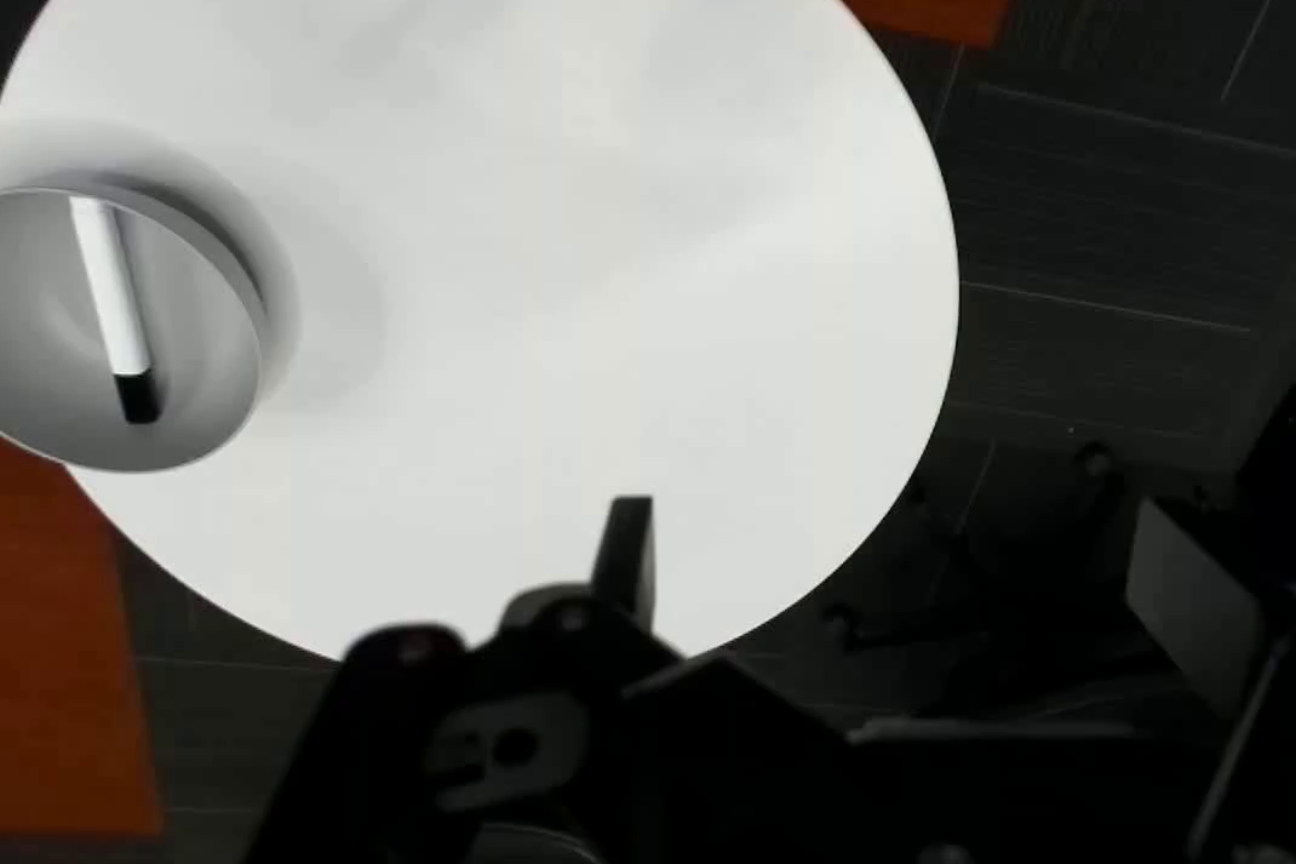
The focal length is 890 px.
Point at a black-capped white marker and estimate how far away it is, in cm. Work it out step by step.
Location: (115, 302)
Opposite edges: (88, 196), (144, 423)
Size in pixels = √((144 - 88)² + (423 - 196)²) = 234 px
Physical size ≈ 14.0 cm
Depth = focal length × physical size / size in pixels = 890 × 14.0 / 234 = 53.2 cm
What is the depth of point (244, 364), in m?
0.546
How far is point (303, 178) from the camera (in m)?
0.511
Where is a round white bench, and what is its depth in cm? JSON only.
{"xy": [667, 296], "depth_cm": 57.1}
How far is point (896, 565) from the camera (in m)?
1.595
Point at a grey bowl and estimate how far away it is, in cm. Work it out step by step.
Location: (27, 331)
Opposite edges: (107, 184), (107, 470)
Size in pixels = 470 - 184 = 286 px
Physical size ≈ 16.4 cm
Depth = focal length × physical size / size in pixels = 890 × 16.4 / 286 = 51.0 cm
